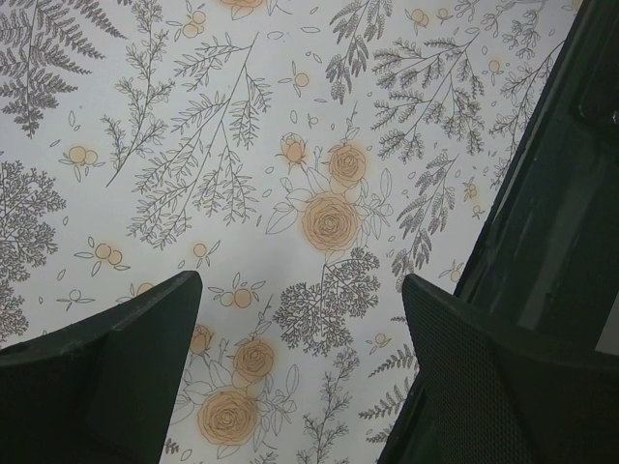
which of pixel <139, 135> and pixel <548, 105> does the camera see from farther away Pixel <548, 105>
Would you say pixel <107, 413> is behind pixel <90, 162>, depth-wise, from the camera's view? No
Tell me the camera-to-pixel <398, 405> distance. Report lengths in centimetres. 27.4 centimetres
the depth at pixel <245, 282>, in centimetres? 25.1 centimetres
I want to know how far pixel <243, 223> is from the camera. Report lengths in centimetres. 24.9 centimetres
